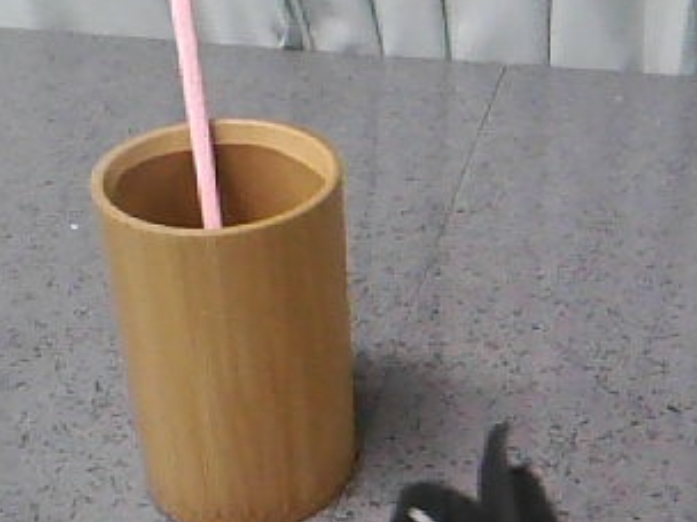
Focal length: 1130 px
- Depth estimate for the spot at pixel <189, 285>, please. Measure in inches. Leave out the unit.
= 14.0
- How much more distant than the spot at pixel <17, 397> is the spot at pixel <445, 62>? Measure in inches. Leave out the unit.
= 11.6
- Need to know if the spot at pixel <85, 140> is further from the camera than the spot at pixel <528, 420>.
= Yep.
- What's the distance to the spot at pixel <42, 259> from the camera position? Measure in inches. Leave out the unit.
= 23.1
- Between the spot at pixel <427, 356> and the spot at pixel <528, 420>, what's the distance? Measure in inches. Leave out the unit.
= 2.4
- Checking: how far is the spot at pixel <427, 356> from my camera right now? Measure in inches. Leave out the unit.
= 19.8
